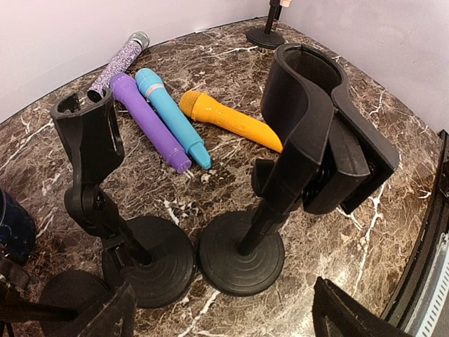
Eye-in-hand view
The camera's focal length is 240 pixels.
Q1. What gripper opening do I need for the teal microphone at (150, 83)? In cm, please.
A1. ~3.1 cm

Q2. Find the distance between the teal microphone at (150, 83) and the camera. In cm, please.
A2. ~38.5 cm

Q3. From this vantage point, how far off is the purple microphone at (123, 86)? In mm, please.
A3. ~374 mm

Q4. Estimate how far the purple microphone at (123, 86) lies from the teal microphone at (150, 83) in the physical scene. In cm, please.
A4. ~4.7 cm

